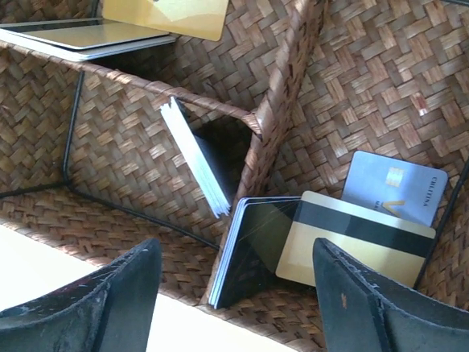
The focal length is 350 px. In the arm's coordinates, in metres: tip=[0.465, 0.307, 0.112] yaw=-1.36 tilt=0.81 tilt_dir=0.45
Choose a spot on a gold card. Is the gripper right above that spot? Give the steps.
Gold card: at (192, 18)
Where the gripper would land: (246, 235)
Error right in the image: about -0.051 m
Error up in the image: about 0.128 m
Image right, in the arm's axes = (cos(yaw), sin(yaw)) = (cos(-1.36), sin(-1.36)) = (0.209, -0.978)
Image up, in the arm's axes = (-sin(yaw), cos(yaw)) = (0.978, 0.209)
Move = error right * image right + error up * image up = -0.051 * (0.209, -0.978) + 0.128 * (0.978, 0.209) = (0.115, 0.077) m
Goal = tip + move = (0.465, 0.307) + (0.115, 0.077) = (0.580, 0.384) m
Distance to move = sqrt(0.115^2 + 0.077^2) = 0.138 m
Lined up (within 0.02 m)? 0.138 >= 0.02, so no
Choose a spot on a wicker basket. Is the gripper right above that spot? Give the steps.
Wicker basket: at (382, 86)
Where the gripper would land: (246, 235)
Error right in the image: about 0.067 m
Error up in the image: about 0.080 m
Image right, in the arm's axes = (cos(yaw), sin(yaw)) = (cos(-1.36), sin(-1.36)) = (0.209, -0.978)
Image up, in the arm's axes = (-sin(yaw), cos(yaw)) = (0.978, 0.209)
Move = error right * image right + error up * image up = 0.067 * (0.209, -0.978) + 0.080 * (0.978, 0.209) = (0.092, -0.049) m
Goal = tip + move = (0.465, 0.307) + (0.092, -0.049) = (0.557, 0.258) m
Distance to move = sqrt(0.092^2 + (-0.049)^2) = 0.104 m
Lined up (within 0.02 m)? 0.104 >= 0.02, so no
